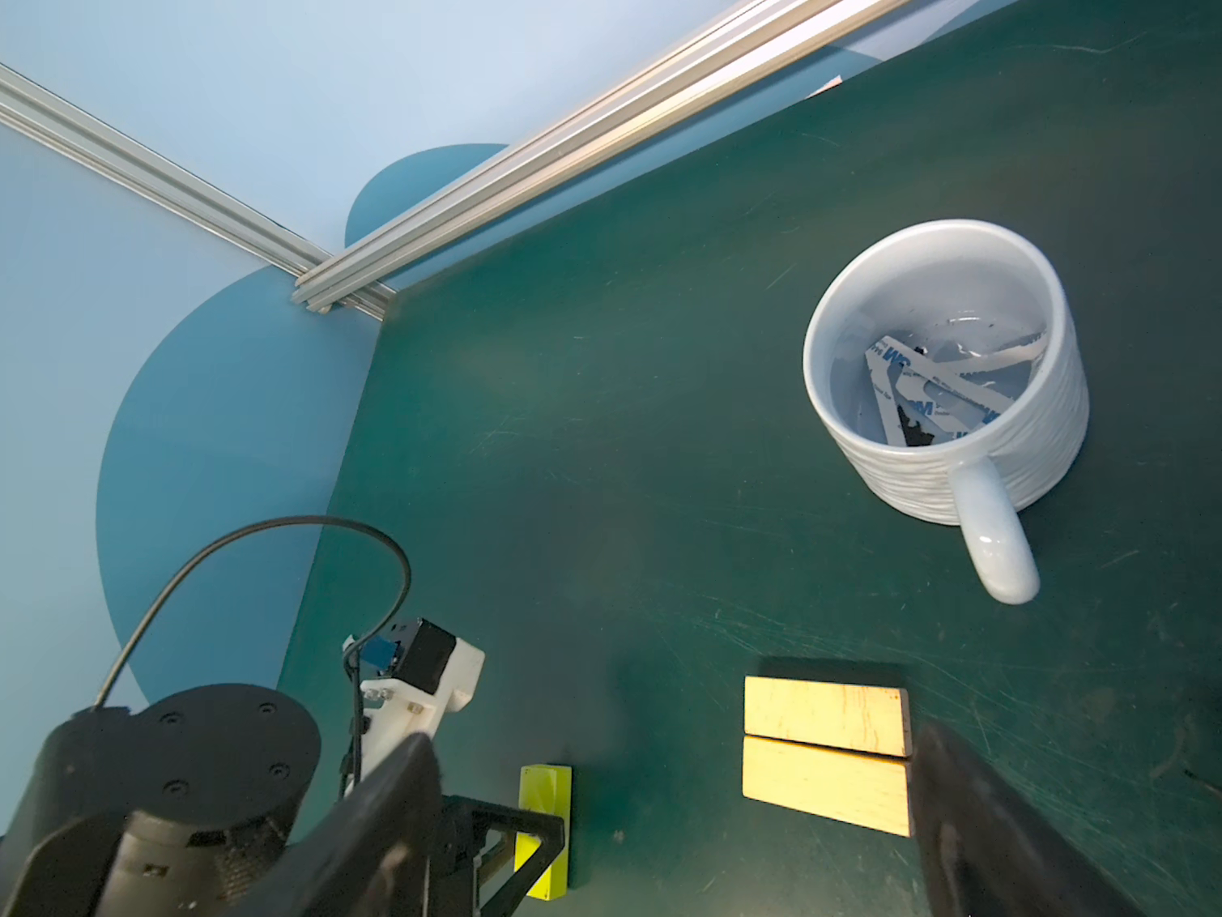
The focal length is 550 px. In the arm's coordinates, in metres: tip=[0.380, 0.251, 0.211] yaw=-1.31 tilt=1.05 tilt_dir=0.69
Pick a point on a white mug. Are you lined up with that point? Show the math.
White mug: pixel (948, 268)
Going straight down, the gripper lands at: (916, 732)
Error right in the image ≈ 0.059 m
Error up in the image ≈ 0.163 m
Image right, in the arm's axes = (cos(yaw), sin(yaw)) = (cos(-1.31), sin(-1.31)) = (0.258, -0.966)
Image up, in the arm's axes = (-sin(yaw), cos(yaw)) = (0.966, 0.258)
Move = error right * image right + error up * image up = 0.059 * (0.258, -0.966) + 0.163 * (0.966, 0.258) = (0.173, -0.015) m
Goal = tip + move = (0.380, 0.251) + (0.173, -0.015) = (0.553, 0.236) m
Distance to move = sqrt(0.173^2 + (-0.015)^2) = 0.174 m
Lined up (within 0.02 m)? 0.174 >= 0.02, so no
